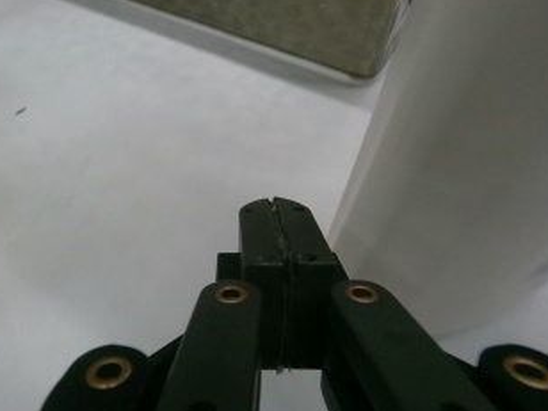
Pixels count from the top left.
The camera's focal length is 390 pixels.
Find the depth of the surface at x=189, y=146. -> 20.4 centimetres
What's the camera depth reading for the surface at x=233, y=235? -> 17.6 centimetres
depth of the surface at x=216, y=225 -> 17.8 centimetres
